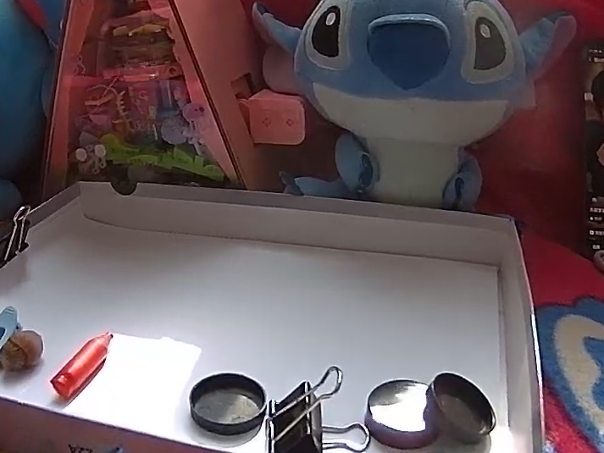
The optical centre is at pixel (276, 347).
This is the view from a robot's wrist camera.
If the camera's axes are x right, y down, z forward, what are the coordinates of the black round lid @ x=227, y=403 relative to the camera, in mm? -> (-22, 43, 273)
